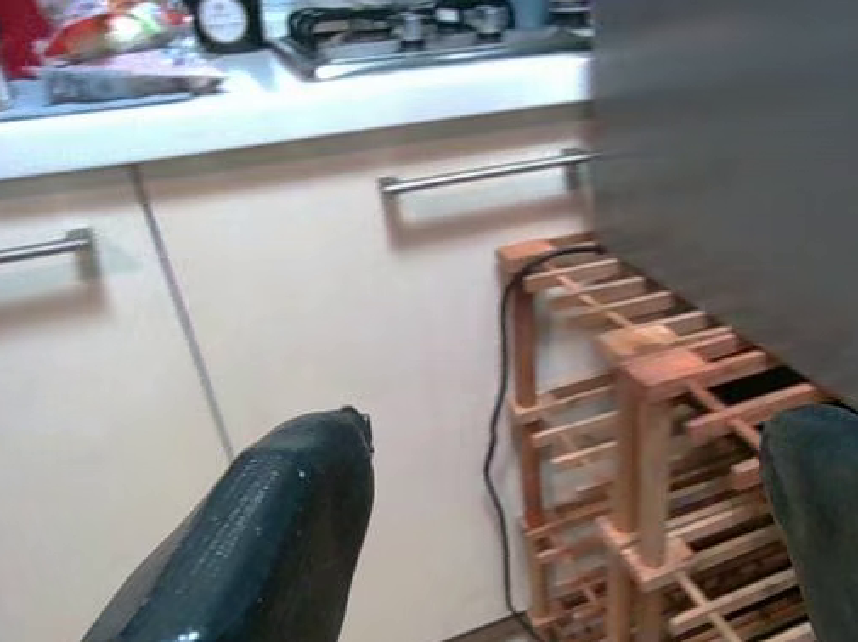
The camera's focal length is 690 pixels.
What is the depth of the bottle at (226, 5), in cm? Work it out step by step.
True span: about 9.0 cm
Edges: (188, 8), (261, 3)
Span in the image = sqrt((261 - 188)^2 + (8 - 3)^2) = 73 px
Depth = focal length * true span / span in the image = 690 * 9.0 / 73 = 85.1 cm
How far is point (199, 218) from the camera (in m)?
0.56
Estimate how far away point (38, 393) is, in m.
0.58
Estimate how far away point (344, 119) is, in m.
0.56
